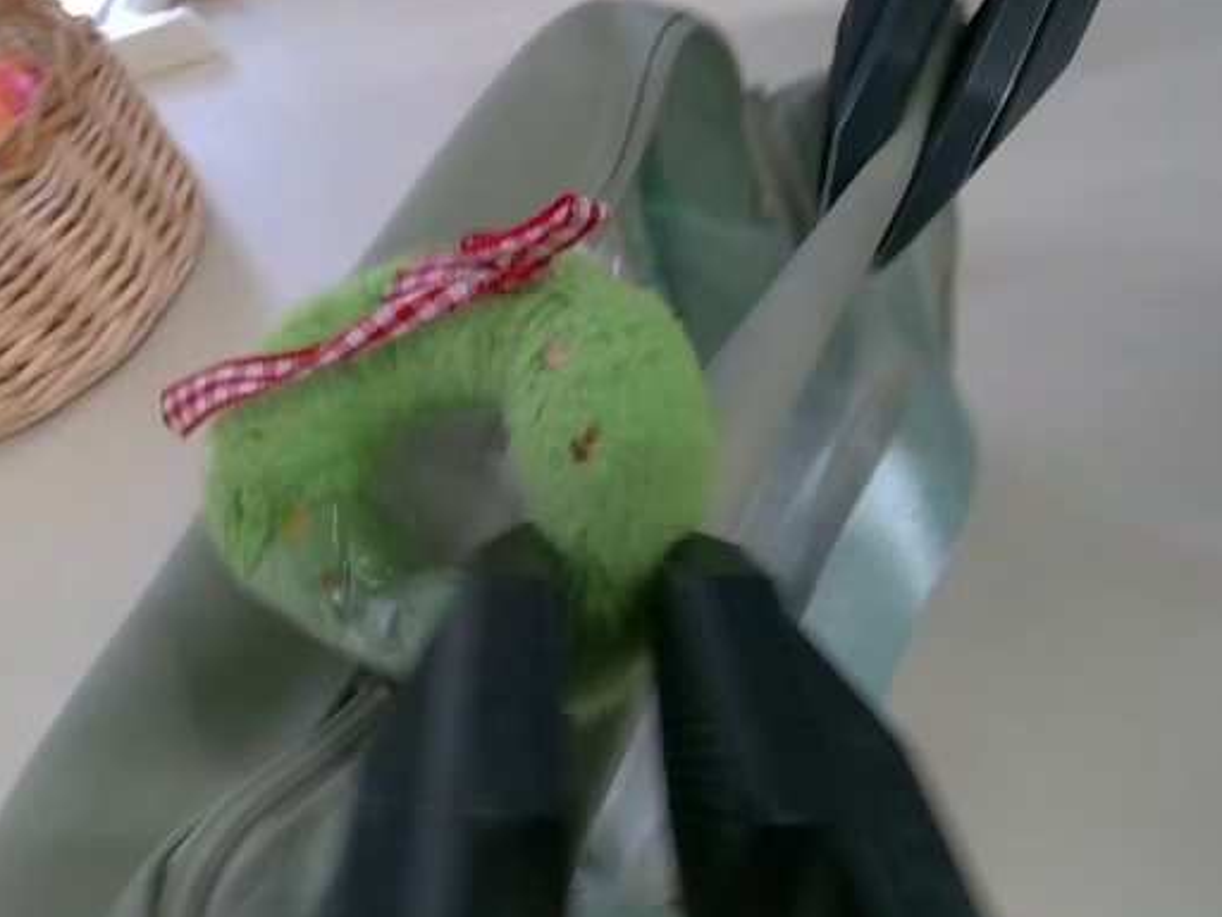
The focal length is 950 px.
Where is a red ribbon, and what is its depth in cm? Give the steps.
Position in the image: (433, 287)
Edges: (163, 408), (604, 212)
Apparent span = √((604 − 163)² + (408 − 212)²) = 483 px
Actual span ≈ 5.6 cm
Distance = focal length × actual span / apparent span = 950 × 5.6 / 483 = 11.0 cm
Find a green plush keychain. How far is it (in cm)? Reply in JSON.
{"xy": [507, 323], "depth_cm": 10.1}
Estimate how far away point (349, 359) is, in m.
0.107
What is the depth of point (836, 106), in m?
0.153
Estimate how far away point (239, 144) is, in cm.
46.7
